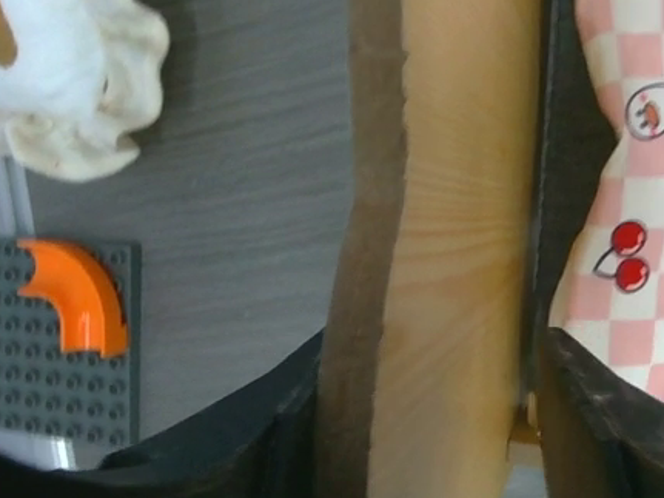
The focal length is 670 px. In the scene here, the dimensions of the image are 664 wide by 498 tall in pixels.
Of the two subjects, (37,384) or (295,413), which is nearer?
(295,413)

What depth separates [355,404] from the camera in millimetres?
93

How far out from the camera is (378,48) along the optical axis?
0.289 ft

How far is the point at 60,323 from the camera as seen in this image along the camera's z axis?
1.490 feet

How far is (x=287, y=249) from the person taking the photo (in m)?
0.396

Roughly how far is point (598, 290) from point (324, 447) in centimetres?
14.7

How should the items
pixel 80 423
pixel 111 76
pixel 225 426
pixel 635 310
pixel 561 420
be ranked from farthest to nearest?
1. pixel 80 423
2. pixel 111 76
3. pixel 635 310
4. pixel 561 420
5. pixel 225 426

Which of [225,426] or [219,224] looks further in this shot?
[219,224]

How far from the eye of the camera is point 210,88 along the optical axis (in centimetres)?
41.0

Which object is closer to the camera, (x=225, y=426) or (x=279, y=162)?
(x=225, y=426)

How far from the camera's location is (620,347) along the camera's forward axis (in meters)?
0.212

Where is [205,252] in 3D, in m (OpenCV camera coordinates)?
(-0.073, 0.002, 0.418)

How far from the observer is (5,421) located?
0.473 m

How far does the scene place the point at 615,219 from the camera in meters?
0.203

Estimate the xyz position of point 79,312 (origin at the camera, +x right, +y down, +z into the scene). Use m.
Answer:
(-0.146, 0.037, 0.426)

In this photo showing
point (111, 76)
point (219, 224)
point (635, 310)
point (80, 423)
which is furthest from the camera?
point (80, 423)

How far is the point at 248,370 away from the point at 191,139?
0.141 metres

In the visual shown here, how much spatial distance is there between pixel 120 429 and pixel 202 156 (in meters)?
0.177

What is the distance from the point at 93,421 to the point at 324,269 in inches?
7.22

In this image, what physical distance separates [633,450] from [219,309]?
1.185ft

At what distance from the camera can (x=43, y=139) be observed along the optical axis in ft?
1.381

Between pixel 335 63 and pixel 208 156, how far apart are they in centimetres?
9.5

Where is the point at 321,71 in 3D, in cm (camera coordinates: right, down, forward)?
(-0.5, -9.9, 38.0)
